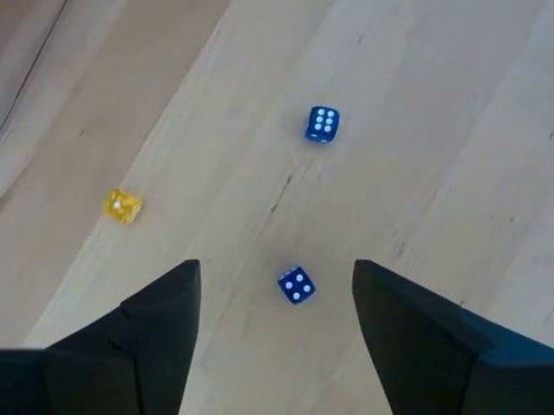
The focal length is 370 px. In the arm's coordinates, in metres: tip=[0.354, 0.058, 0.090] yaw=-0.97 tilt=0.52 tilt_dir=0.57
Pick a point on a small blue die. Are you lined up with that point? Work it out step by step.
Small blue die: at (296, 286)
Going straight down, the gripper lands at: (257, 276)
Gap right in the picture ~ 0.017 m
Gap up in the picture ~ -0.005 m
Picture right, in the arm's axes = (cos(yaw), sin(yaw)) = (cos(-0.97), sin(-0.97)) = (0.565, -0.825)
Picture up, in the arm's axes = (-sin(yaw), cos(yaw)) = (0.825, 0.565)
Move = gap right * picture right + gap up * picture up = 0.017 * (0.565, -0.825) + (-0.005) * (0.825, 0.565) = (0.005, -0.017) m
Target = tip + move = (0.354, 0.058) + (0.005, -0.017) = (0.359, 0.041) m
Length of the move = sqrt(0.005**2 + (-0.017)**2) = 0.018 m
Lined up (within 0.02 m)? 0.018 < 0.02, so yes
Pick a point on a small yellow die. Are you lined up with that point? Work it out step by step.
Small yellow die: at (122, 206)
Going straight down, the gripper lands at: (257, 276)
Gap right in the picture ~ -0.067 m
Gap up in the picture ~ 0.034 m
Picture right, in the arm's axes = (cos(yaw), sin(yaw)) = (cos(-0.97), sin(-0.97)) = (0.565, -0.825)
Picture up, in the arm's axes = (-sin(yaw), cos(yaw)) = (0.825, 0.565)
Move = gap right * picture right + gap up * picture up = -0.067 * (0.565, -0.825) + 0.034 * (0.825, 0.565) = (-0.010, 0.074) m
Target = tip + move = (0.354, 0.058) + (-0.010, 0.074) = (0.344, 0.132) m
Length of the move = sqrt((-0.010)**2 + 0.074**2) = 0.075 m
Lined up (within 0.02 m)? 0.075 >= 0.02, so no
